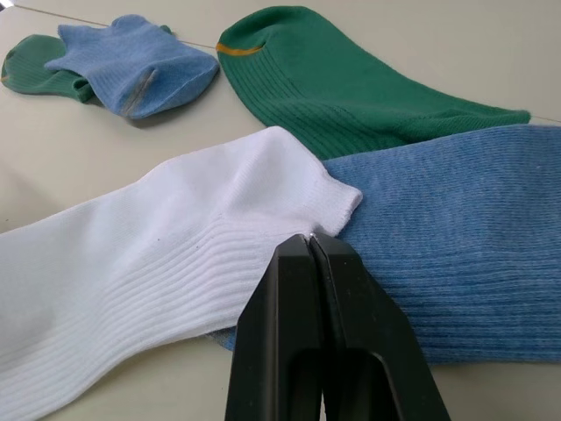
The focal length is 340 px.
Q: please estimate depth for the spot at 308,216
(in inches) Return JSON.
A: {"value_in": 4.4}
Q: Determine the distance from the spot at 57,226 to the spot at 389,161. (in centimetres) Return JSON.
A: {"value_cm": 14.5}
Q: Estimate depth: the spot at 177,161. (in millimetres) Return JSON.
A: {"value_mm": 154}
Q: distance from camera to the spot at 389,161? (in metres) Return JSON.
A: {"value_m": 0.124}
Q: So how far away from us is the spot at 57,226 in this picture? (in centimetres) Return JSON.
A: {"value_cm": 15.3}
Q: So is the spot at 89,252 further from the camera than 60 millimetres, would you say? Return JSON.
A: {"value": true}
